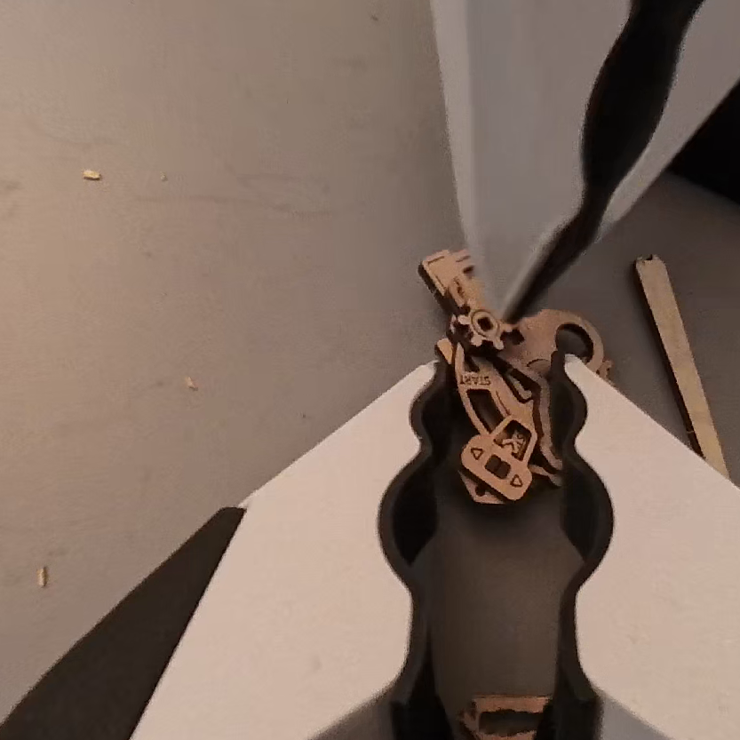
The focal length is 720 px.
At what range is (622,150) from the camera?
104mm

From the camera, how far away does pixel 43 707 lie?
75mm

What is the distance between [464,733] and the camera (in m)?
0.133

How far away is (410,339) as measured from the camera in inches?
6.27

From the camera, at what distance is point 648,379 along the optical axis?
0.165 metres
